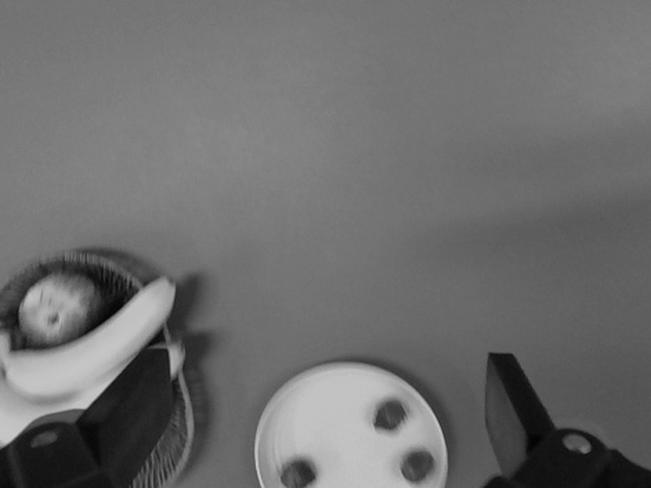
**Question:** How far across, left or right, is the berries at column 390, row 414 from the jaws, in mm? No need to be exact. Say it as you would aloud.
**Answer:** Right by thirty-seven millimetres.

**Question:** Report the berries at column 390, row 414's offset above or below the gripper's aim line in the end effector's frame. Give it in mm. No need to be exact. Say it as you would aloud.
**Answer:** Down by two hundred ten millimetres.

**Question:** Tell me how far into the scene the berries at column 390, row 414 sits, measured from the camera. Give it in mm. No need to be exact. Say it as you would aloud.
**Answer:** Five hundred forty-eight millimetres.

